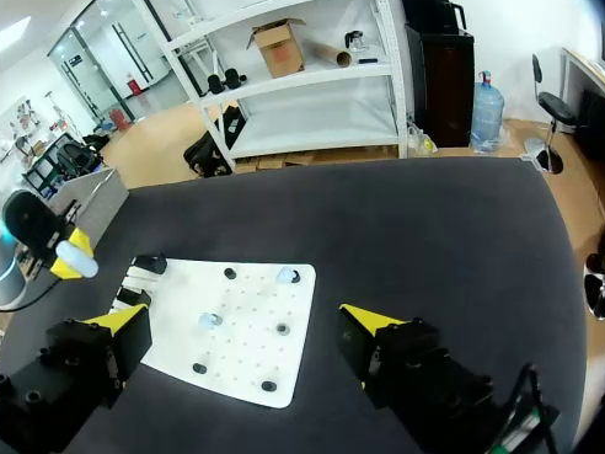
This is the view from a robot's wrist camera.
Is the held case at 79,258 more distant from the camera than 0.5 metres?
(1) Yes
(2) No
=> (2)
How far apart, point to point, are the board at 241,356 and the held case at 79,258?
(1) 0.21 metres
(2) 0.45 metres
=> (1)
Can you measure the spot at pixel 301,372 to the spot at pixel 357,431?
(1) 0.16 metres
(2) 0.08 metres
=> (2)
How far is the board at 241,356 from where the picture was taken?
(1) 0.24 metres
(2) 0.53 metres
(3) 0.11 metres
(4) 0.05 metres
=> (1)
